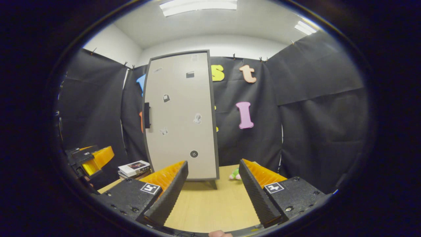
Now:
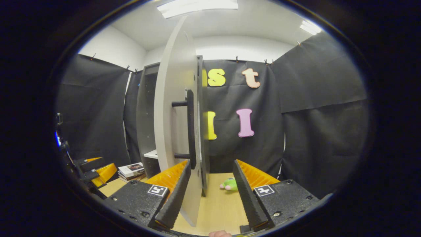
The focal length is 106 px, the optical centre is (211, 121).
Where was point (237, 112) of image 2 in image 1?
[237, 104]
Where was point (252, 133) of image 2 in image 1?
[251, 124]
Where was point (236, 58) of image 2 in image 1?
[233, 55]
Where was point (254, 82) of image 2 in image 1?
[251, 78]
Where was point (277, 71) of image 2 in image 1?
[272, 68]
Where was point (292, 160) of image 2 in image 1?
[291, 149]
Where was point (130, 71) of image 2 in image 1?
[127, 68]
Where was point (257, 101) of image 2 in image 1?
[254, 95]
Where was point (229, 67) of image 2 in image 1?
[227, 64]
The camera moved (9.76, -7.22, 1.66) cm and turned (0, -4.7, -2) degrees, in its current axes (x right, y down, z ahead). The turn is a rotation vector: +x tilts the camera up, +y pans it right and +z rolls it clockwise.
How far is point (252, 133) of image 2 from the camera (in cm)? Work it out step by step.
Same point in image 1: (251, 124)
Lens distortion: small
Corrected for the turn = (251, 124) rotated by (0, 4.7, 2) degrees = (261, 126)
Parallax in x = 261 − 252 = 9 px, too small to triangulate
Depth by eye ≈ 95.9 cm
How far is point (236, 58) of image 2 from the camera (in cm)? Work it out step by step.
Same point in image 1: (233, 55)
Lens distortion: too large to triangulate
Depth by eye ≈ 105.4 cm
